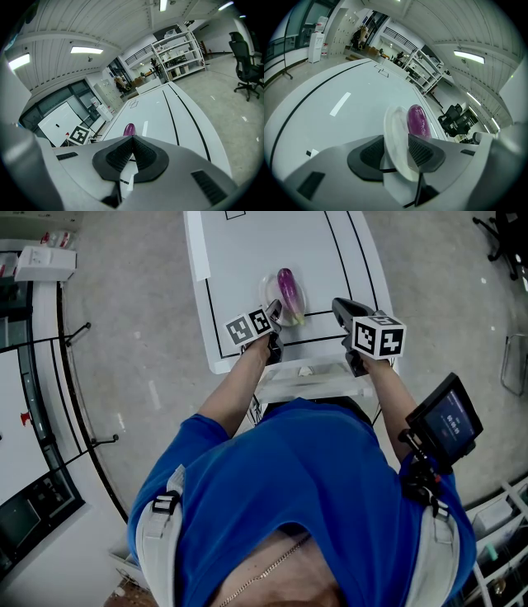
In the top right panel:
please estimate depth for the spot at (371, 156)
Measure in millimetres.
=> ~57 mm
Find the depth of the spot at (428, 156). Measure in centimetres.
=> ~4.8 cm
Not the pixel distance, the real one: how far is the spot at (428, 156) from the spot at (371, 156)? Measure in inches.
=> ~2.5 in
